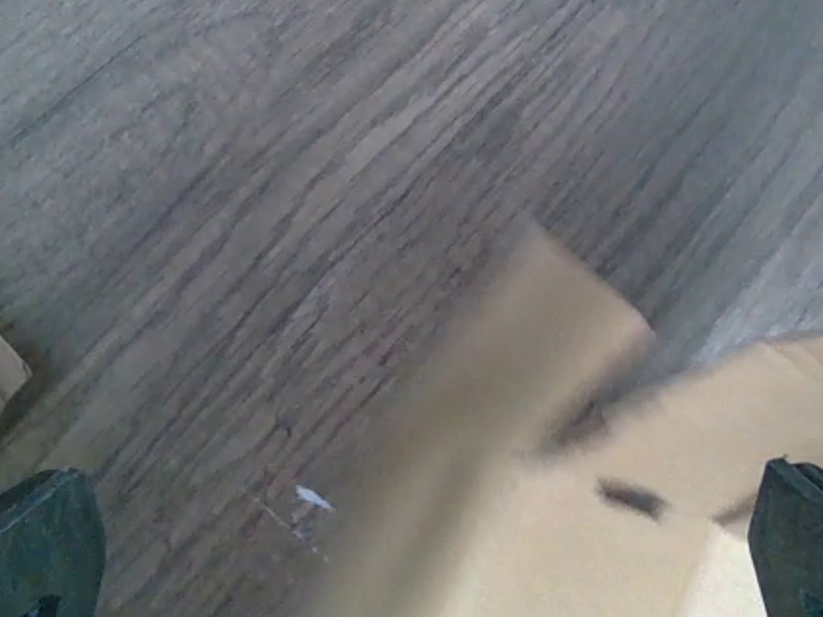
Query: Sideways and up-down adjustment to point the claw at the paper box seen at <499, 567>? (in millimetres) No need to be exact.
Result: 22 millimeters to the right and 111 millimeters down.
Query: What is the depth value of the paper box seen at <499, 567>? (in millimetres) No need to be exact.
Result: 223 millimeters.
